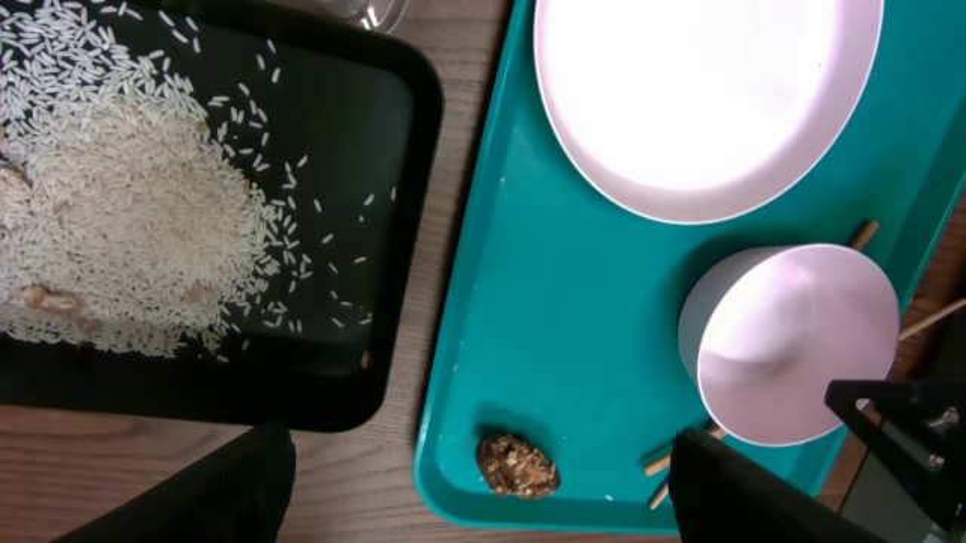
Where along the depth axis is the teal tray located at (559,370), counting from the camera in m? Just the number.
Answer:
0.302
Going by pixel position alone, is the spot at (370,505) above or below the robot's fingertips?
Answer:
below
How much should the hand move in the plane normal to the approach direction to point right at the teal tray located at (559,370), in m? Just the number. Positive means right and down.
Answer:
+0.046, +0.114
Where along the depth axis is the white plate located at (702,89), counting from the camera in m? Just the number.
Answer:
0.262
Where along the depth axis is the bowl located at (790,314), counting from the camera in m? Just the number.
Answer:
0.309
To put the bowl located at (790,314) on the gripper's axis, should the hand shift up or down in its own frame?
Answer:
down
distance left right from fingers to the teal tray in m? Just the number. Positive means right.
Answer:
+0.046
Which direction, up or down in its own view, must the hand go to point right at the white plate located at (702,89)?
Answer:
up
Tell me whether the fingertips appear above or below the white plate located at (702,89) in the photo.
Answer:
below
